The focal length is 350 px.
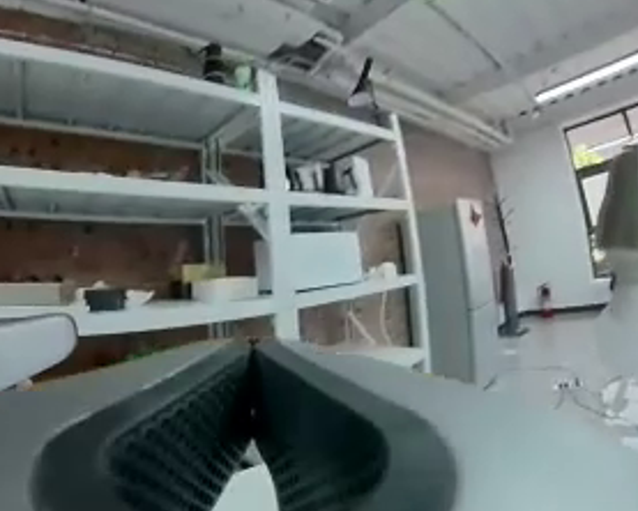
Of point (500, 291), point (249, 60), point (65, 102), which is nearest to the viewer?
point (65, 102)

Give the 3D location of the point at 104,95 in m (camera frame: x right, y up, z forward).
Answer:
(-0.841, 0.604, 1.111)

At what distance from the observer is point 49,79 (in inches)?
35.85

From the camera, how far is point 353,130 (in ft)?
6.017

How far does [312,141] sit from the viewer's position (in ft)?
6.495

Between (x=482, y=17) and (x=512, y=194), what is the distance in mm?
3243

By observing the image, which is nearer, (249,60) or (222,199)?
(222,199)

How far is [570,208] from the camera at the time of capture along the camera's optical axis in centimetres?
458.8

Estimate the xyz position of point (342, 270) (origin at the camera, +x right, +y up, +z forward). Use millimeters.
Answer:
(113, -75, 1760)

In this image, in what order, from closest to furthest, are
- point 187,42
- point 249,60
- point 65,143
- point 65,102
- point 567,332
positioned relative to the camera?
point 65,102
point 65,143
point 187,42
point 249,60
point 567,332

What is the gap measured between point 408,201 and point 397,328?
1.359 meters

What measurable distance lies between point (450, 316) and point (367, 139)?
160.0 cm

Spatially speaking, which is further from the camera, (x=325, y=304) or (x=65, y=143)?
(x=325, y=304)

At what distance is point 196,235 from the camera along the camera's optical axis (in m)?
1.815

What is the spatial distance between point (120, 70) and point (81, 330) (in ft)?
2.815

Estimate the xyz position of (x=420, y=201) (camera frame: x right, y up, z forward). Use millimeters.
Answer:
(1048, 525, 3582)

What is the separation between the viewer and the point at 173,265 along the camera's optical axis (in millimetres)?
1719

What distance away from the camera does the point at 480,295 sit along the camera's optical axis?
9.330ft

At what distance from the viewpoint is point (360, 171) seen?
1.910 metres

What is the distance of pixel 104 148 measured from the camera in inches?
57.52

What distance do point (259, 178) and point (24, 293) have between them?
59.58 inches

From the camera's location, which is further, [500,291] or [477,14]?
[500,291]

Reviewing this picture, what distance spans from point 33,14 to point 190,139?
1151 millimetres
